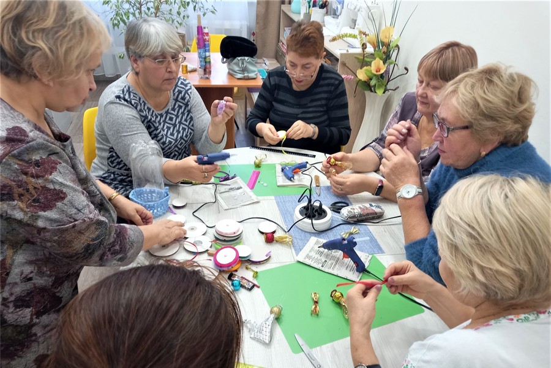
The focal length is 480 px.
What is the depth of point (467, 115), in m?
1.305
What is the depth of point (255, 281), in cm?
126.8
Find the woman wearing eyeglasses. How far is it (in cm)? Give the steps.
Pixel: (156, 112)
Endpoints: (152, 18), (167, 182)
Size in the image = sqrt((167 - 152)^2 + (182 - 18)^2) = 165 px
Physical size ≈ 58.7 cm
Depth = focal length * physical size / size in the image = 480 * 58.7 / 165 = 170.8 cm
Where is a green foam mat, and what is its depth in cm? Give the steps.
Pixel: (330, 314)
Endpoints: (264, 295), (422, 312)
Size in the image = sqrt((422 - 264)^2 + (312 - 295)^2) = 159 px
Physical size ≈ 40.8 cm
Depth = focal length * physical size / size in the image = 480 * 40.8 / 159 = 123.2 cm
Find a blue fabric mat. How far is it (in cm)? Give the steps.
Pixel: (329, 234)
Endpoints: (277, 206), (384, 251)
Size in the image = sqrt((384 - 277)^2 + (251 - 206)^2) = 116 px
Physical size ≈ 36.1 cm
Depth = focal length * physical size / size in the image = 480 * 36.1 / 116 = 149.4 cm
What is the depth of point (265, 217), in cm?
151.4
